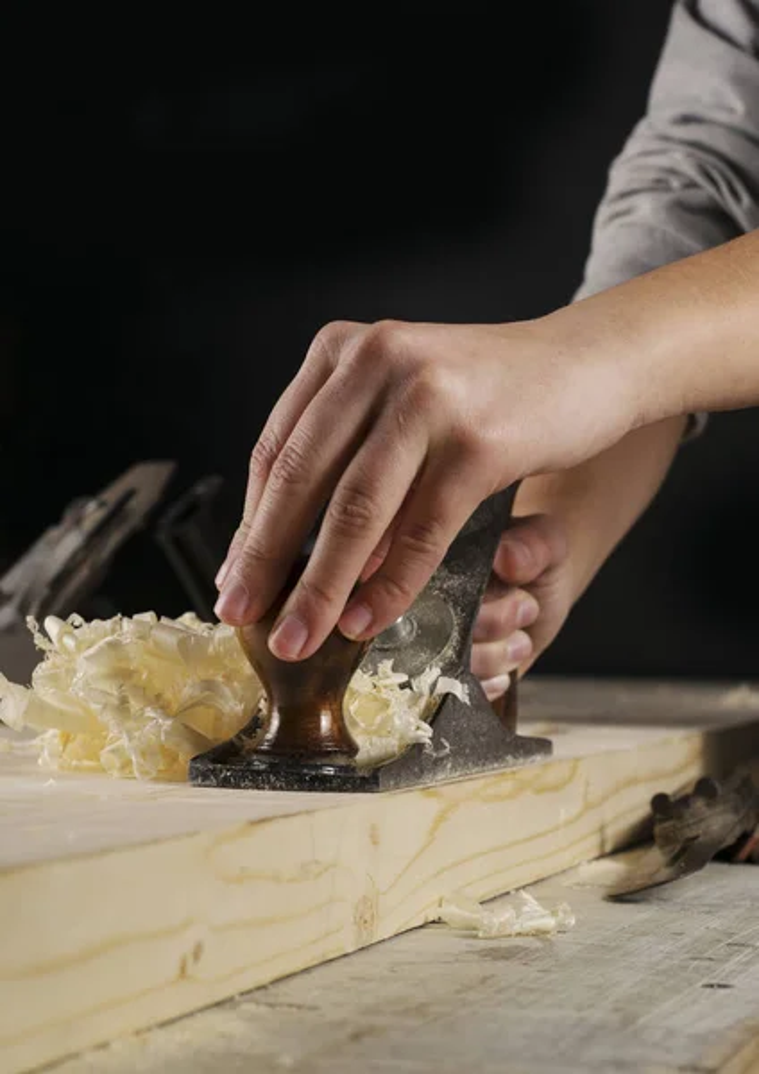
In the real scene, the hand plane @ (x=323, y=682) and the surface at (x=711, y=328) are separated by 235 mm, point to point.
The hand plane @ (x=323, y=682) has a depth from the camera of 981 mm.
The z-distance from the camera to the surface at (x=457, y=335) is 961 mm.
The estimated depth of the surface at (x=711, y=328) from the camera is 1051 mm.
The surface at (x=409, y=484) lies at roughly 953 mm from the camera.
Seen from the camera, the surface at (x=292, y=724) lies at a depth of 984 mm.
